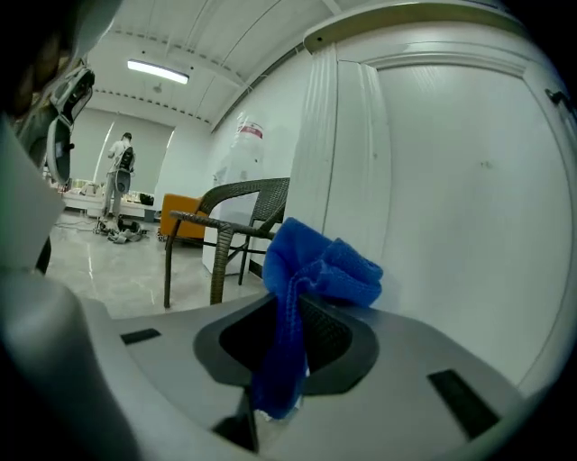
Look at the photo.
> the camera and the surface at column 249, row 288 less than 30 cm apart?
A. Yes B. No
B
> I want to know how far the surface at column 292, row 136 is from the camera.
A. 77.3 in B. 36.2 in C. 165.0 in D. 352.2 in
B
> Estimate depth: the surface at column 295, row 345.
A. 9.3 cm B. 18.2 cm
A
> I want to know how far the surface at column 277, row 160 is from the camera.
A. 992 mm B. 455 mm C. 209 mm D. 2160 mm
A
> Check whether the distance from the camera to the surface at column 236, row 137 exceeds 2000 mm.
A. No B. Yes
A
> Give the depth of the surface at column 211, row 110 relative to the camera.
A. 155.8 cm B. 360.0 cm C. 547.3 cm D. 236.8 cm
D
